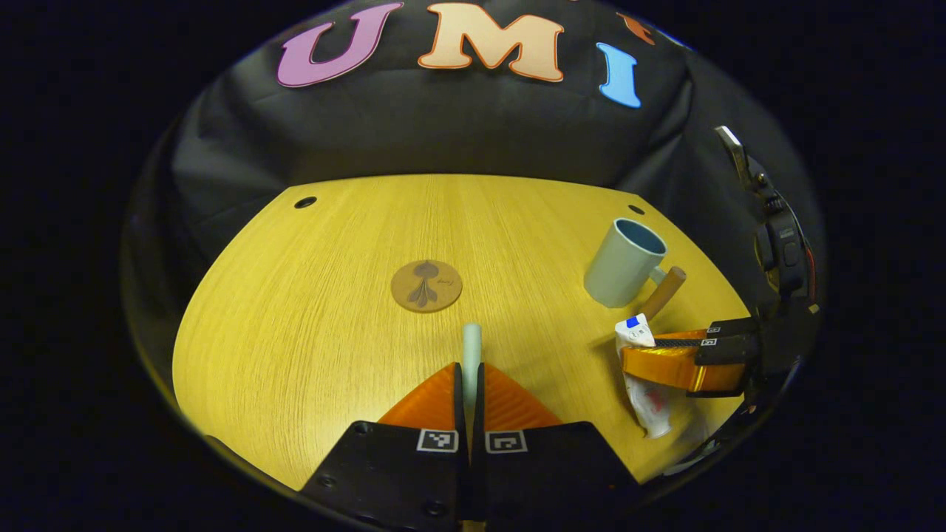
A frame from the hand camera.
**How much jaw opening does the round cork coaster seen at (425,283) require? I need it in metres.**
0.078 metres.

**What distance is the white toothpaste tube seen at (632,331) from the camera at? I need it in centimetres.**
15.2 centimetres.

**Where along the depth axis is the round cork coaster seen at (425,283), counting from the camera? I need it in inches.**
10.1 inches.

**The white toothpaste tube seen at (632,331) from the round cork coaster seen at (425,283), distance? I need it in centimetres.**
21.1 centimetres.

